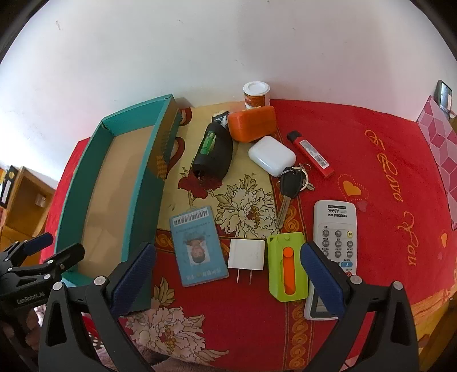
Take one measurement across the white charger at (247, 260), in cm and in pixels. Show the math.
Actual span ≈ 3.5 cm
Opposite edges: (228, 259), (264, 262)
Span in the image = sqrt((264 - 228)^2 + (262 - 259)^2) = 36 px
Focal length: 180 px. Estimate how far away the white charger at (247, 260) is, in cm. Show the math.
Depth = focal length * actual span / span in the image = 180 * 3.5 / 36 = 17.5 cm
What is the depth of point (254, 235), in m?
0.187
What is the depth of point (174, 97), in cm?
28.4
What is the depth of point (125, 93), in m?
0.265
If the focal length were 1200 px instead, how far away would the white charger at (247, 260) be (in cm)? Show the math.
Depth = focal length * actual span / span in the image = 1200 * 3.5 / 36 = 116.7 cm
